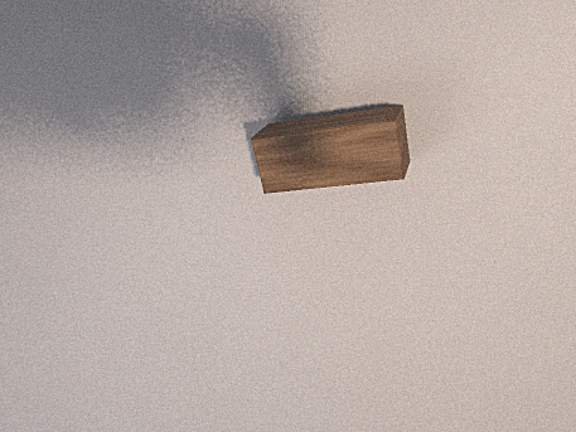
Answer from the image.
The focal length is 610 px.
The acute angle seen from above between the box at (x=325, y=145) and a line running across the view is 12 deg.
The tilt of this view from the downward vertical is 28 deg.
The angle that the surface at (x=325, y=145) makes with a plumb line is 90 deg.
